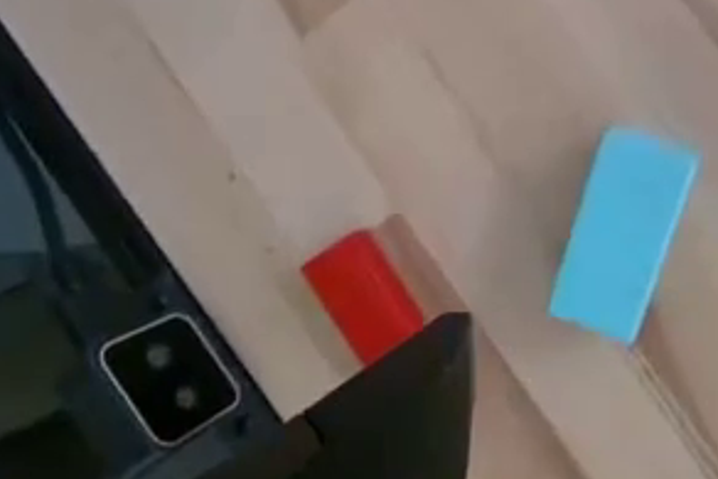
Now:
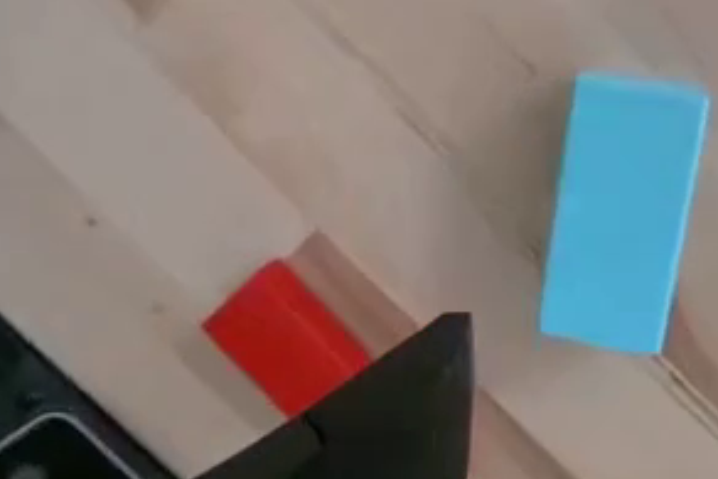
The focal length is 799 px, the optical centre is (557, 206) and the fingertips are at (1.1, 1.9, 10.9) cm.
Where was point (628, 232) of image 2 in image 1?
[623, 248]
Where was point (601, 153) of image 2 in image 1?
[613, 188]
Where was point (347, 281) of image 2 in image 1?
[415, 255]
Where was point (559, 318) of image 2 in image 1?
[565, 306]
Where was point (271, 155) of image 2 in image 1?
[373, 151]
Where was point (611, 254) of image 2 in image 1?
[608, 262]
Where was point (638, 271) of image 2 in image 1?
[625, 277]
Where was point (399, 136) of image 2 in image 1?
[471, 154]
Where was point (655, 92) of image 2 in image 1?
[661, 149]
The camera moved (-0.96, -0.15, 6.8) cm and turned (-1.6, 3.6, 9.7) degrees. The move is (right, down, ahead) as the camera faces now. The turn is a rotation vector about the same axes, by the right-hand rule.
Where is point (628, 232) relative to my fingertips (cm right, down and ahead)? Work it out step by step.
Same point in image 1: (623, 248)
Lens distortion: small
Corrected for the turn = (623, 248) rotated by (1.6, -3.6, -9.7) degrees = (577, 218)
Parallax in x = 577 - 628 = -51 px
Pixels from centre = 577 - 557 = 20 px
Depth = (focal length · move right - pixels from centre · move ahead) / parallax = (799 · (-0.96) - 20 · 6.8) / (-51) = (-767.04 - 136) / (-51) = -903.04 / (-51) = 17.7 cm
Right of the camera = (x - centre x) · depth / focal length = (628 - 557) · 17.7 / 799 = 1.6 cm
Down from the camera = (y - centre y) · depth / focal length = (232 - 206) · 17.7 / 799 = 0.6 cm
Offset = (right, down, depth) - fingertips = (1.6, 0.6, 17.7) - (1.1, 1.9, 10.9) = (0.5, -1.3, 6.8) cm
Is that point where the fingertips would close? no
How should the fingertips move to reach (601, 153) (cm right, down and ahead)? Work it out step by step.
Same point in image 1: (613, 188)
Lens distortion: small
Corrected for the turn = (613, 188) rotated by (1.6, -3.6, -9.7) degrees = (557, 161)
Parallax in x = 557 - 601 = -44 px
Pixels from centre = 557 - 557 = 0 px
Depth = (focal length · move right - pixels from centre · move ahead) / parallax = (799 · (-0.96) - 0 · 6.8) / (-44) = (-767.04 - 0) / (-44) = -767.04 / (-44) = 17.4 cm
Right of the camera = (x - centre x) · depth / focal length = (601 - 557) · 17.4 / 799 = 1.0 cm
Down from the camera = (y - centre y) · depth / focal length = (153 - 206) · 17.4 / 799 = -1.2 cm
Offset = (right, down, depth) - fingertips = (1.0, -1.2, 17.4) - (1.1, 1.9, 10.9) = (-0.1, -3.1, 6.5) cm
Is that point where the fingertips would close? no
